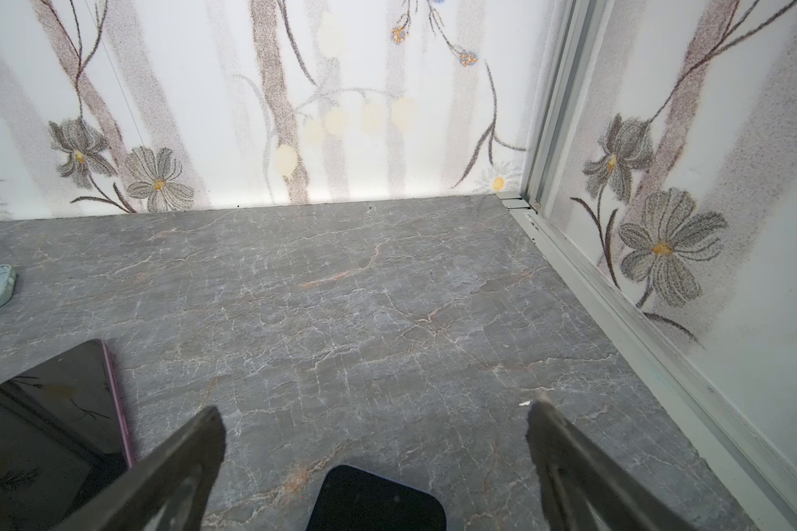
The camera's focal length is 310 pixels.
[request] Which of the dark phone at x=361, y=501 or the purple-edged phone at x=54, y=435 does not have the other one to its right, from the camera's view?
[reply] The dark phone
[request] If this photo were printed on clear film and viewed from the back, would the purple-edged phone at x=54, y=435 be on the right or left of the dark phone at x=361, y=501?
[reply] Right
